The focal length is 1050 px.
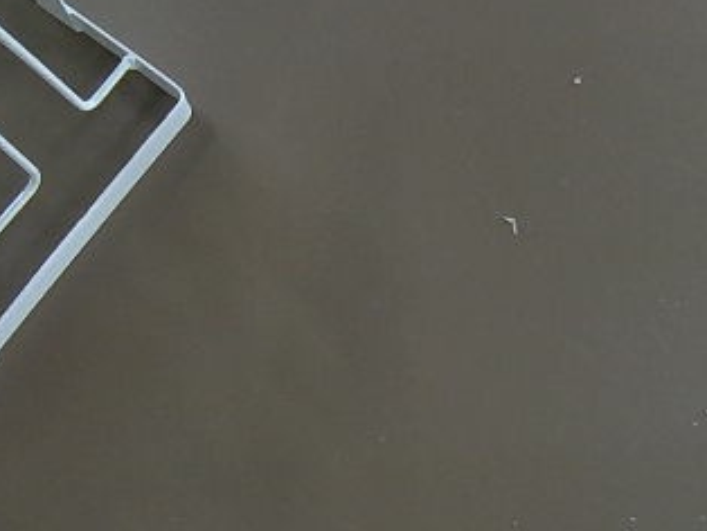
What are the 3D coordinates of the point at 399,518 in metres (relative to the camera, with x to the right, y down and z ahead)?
(0.016, 0.091, 0.371)

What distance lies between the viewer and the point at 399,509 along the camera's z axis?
37.2 centimetres

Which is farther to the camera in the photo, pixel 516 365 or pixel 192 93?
pixel 192 93

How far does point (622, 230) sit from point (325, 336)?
0.392 feet

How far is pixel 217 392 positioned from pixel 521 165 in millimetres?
143

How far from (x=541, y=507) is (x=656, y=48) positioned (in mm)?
185

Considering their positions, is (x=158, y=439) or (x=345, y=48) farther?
(x=345, y=48)

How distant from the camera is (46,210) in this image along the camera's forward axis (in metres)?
0.400

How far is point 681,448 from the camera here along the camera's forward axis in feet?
1.229

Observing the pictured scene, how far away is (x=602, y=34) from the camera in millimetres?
415

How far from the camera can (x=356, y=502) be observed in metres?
0.373

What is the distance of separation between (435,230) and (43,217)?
0.145 meters

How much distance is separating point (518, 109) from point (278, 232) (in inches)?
4.11

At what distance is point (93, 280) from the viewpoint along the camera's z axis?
0.395 meters

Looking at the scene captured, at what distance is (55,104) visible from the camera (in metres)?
0.410

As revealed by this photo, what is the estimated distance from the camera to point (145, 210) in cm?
40.1

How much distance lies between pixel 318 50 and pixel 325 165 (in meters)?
0.046

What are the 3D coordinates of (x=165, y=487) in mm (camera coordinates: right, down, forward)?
(-67, 80, 376)

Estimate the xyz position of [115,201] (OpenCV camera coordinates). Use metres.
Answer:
(-0.088, -0.023, 0.400)

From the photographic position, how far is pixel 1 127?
16.10 inches
